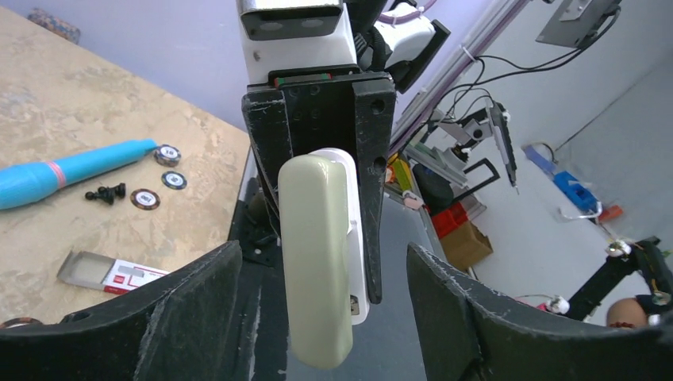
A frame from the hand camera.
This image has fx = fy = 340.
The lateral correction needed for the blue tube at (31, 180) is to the left.
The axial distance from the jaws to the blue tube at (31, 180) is 19 centimetres.
